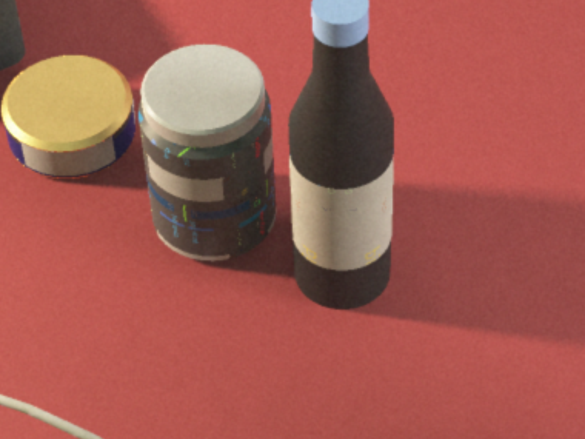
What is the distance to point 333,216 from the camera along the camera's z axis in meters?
1.05

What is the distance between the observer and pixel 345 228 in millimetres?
1057

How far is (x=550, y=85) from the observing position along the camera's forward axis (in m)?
1.23

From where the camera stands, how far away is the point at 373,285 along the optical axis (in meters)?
1.11

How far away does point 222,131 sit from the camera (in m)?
1.05

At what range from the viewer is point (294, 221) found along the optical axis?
1082mm

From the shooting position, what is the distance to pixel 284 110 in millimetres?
1224

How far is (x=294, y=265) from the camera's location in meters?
1.12

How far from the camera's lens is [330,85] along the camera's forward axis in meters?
0.99
